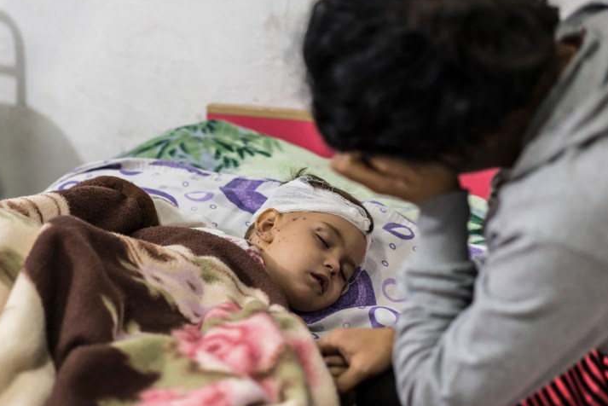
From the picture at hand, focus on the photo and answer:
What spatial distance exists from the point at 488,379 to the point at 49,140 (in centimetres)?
205

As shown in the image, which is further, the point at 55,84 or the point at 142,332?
the point at 55,84

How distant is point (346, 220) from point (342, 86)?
706 millimetres

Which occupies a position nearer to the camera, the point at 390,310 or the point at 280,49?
the point at 390,310

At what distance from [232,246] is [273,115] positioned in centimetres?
102

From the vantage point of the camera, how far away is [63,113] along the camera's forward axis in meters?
2.34

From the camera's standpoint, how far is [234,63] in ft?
7.05

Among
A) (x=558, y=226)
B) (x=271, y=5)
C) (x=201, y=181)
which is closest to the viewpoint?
(x=558, y=226)

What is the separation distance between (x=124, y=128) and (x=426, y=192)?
1.76m

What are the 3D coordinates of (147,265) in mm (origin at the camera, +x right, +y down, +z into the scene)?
(-217, 86, 979)

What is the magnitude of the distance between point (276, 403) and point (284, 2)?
1.50 m

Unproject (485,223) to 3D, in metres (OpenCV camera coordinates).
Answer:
(0.19, 0.02, 0.74)

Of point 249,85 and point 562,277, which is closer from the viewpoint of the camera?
point 562,277

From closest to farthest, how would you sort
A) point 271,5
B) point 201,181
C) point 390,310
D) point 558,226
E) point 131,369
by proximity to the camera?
point 558,226, point 131,369, point 390,310, point 201,181, point 271,5

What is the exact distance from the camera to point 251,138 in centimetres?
193

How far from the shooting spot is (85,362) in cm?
74

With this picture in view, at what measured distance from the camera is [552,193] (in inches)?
24.3

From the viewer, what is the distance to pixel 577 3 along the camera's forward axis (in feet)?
6.01

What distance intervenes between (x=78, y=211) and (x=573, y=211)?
802 millimetres

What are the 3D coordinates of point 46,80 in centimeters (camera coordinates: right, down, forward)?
(-85, -40, 231)

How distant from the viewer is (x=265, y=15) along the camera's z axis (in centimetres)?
208

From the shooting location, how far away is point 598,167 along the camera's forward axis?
62cm

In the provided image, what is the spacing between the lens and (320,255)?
1.22m
